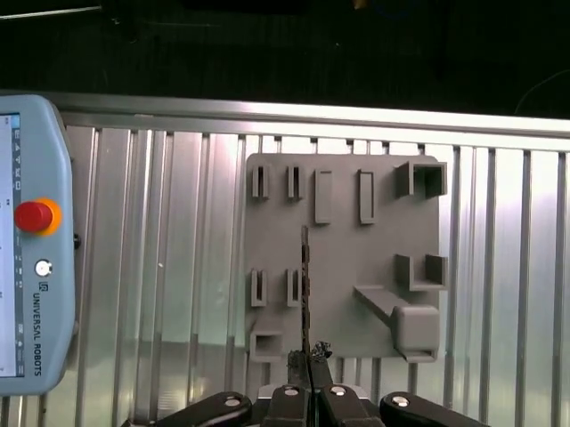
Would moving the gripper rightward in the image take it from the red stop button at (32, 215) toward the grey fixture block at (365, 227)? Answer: yes
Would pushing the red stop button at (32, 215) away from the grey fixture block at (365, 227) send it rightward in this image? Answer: no
